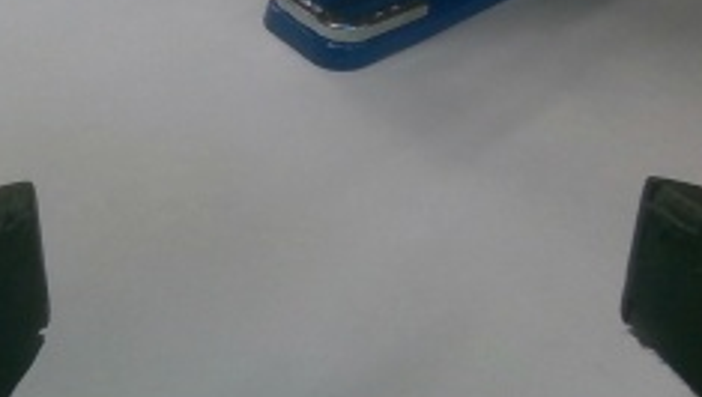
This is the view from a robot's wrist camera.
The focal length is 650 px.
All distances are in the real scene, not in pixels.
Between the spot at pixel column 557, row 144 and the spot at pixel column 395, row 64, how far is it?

6.9 cm

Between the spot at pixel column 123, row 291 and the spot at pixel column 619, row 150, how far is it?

17.1 cm

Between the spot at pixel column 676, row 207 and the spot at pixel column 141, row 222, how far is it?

14.7 cm

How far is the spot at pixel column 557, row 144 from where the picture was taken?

23.4 cm

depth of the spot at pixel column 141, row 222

19.2 cm

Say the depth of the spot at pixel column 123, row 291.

17.4 cm

